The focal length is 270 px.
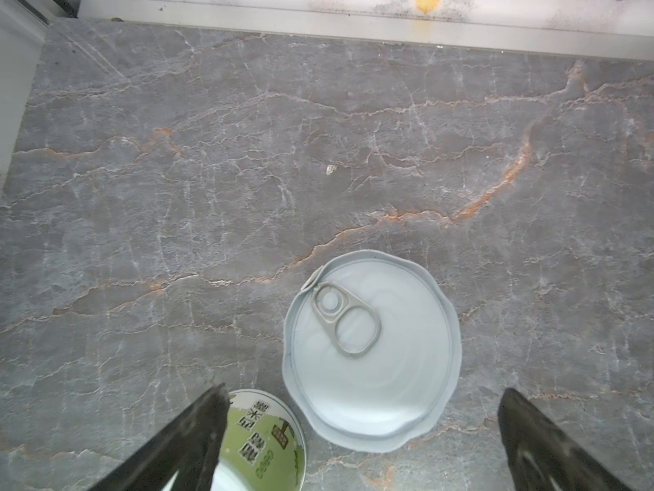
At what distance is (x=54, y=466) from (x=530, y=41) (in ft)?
1.370

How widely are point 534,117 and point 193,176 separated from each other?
24.1cm

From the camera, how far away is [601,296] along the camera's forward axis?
0.501ft

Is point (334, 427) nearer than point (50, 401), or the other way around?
point (334, 427)

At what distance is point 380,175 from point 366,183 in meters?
0.011

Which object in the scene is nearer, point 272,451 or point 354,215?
point 272,451

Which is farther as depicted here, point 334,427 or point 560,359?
point 560,359

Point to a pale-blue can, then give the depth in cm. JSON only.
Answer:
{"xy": [372, 353], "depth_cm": 11.4}

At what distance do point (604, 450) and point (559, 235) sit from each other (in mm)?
122

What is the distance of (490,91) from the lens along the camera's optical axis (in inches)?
7.08

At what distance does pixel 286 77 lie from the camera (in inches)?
8.02

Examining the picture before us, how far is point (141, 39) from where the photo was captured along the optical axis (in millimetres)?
225

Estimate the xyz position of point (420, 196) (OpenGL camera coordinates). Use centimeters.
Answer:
(6.4, 3.1, -17.8)

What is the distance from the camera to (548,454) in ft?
0.204

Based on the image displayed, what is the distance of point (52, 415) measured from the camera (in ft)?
0.645

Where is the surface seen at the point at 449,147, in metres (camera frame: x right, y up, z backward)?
(0.085, 0.063, -0.179)

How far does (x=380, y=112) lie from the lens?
0.623 ft

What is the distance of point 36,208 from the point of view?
21.8cm

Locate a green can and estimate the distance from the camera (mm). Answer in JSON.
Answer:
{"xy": [266, 438], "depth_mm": 144}
